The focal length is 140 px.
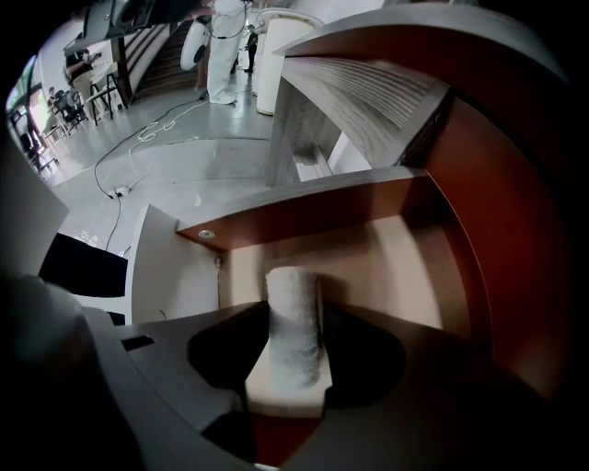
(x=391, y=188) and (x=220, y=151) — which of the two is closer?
(x=391, y=188)

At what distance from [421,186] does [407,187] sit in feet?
0.048

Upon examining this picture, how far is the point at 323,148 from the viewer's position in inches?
25.11

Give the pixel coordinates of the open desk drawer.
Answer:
(368, 262)

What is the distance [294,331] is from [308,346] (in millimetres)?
15

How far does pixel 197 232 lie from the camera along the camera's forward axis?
91 mm

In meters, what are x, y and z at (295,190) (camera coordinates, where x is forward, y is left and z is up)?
(0.080, 0.001, 0.026)

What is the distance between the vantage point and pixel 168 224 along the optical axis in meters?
0.078

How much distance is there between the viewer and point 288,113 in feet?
1.558

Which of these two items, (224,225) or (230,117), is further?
(230,117)

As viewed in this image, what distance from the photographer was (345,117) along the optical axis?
0.354ft

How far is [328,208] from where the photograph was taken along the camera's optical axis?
0.091m

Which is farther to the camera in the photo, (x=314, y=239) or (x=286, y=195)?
(x=314, y=239)

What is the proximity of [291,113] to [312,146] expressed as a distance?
0.638 ft

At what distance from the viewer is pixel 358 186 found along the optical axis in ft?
0.244

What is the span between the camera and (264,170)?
789 millimetres

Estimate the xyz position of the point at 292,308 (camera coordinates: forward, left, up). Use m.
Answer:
(0.087, 0.003, -0.049)

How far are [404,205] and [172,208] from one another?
3.127 feet
